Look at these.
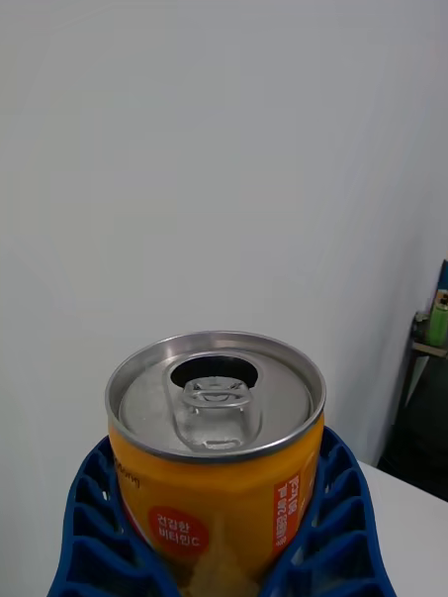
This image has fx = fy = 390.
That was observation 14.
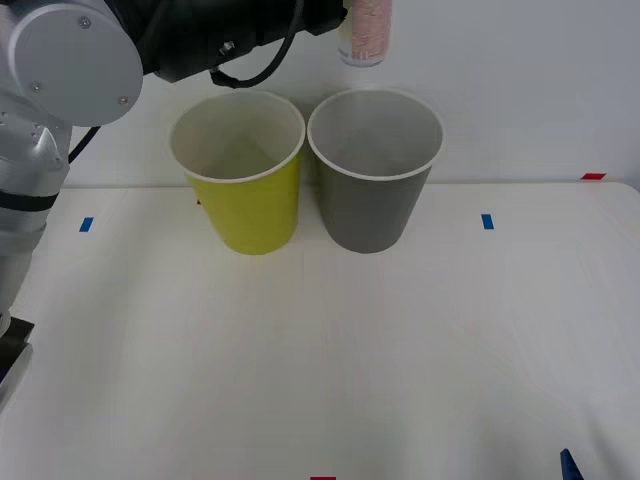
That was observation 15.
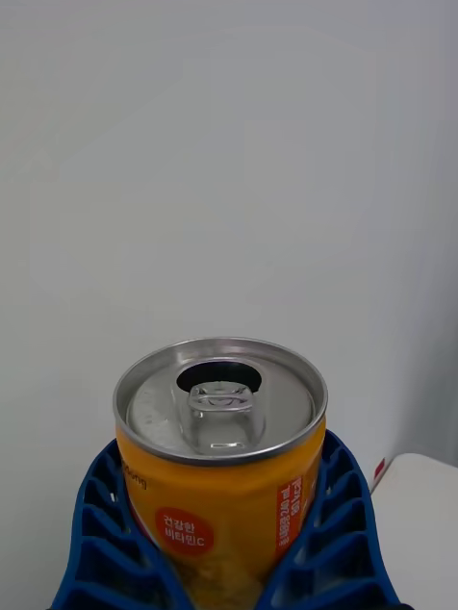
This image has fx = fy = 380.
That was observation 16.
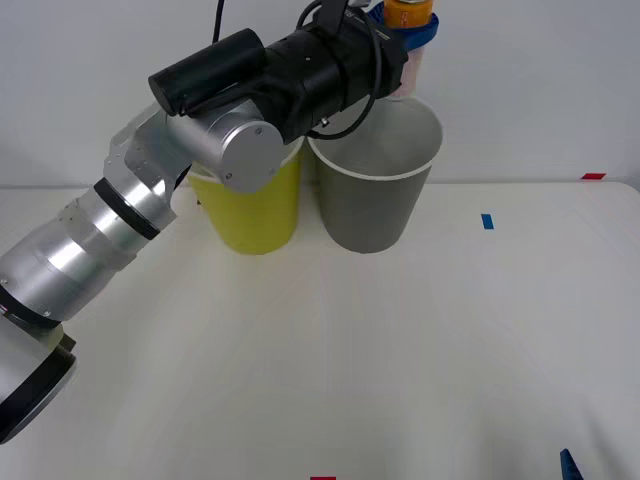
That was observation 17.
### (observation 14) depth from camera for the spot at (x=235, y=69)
Roughly 32.8 centimetres

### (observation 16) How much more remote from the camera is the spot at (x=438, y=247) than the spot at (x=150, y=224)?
Roughly 41.9 centimetres

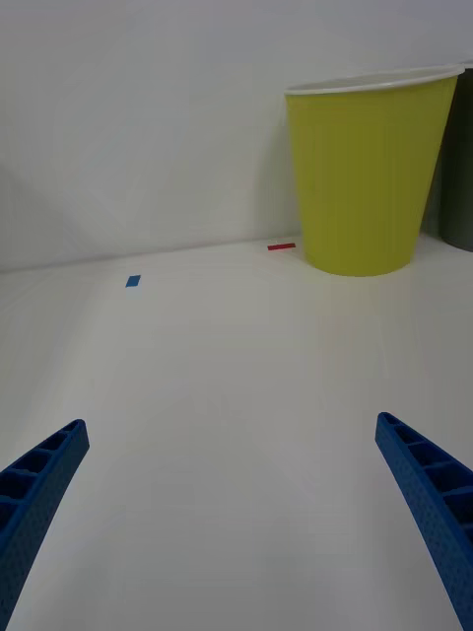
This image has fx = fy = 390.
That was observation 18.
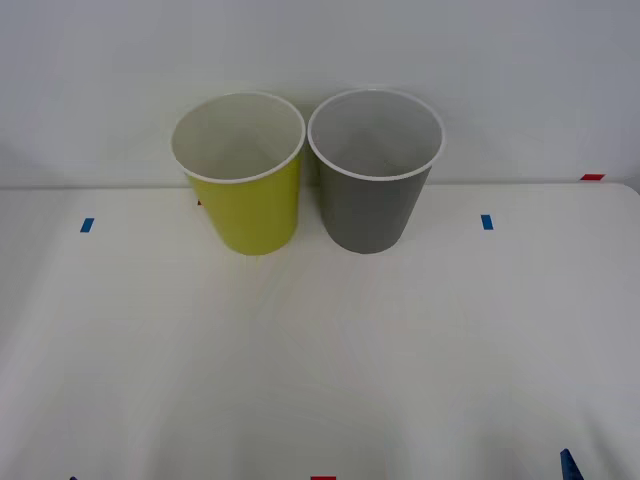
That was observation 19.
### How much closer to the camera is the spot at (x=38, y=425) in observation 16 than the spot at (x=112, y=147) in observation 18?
41.0 centimetres

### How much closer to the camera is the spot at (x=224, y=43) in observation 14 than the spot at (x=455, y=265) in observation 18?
21.1 centimetres

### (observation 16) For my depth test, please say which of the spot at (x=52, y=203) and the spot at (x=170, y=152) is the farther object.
The spot at (x=170, y=152)

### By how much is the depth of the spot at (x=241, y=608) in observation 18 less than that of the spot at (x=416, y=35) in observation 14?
47.7 centimetres

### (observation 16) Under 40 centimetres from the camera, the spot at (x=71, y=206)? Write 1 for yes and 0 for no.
1

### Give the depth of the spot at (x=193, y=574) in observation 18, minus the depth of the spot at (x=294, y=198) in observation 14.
-23.7 centimetres

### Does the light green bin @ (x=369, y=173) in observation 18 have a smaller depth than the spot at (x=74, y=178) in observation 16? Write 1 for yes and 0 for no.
0

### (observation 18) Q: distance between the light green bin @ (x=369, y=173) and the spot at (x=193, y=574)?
Roughly 42.4 centimetres

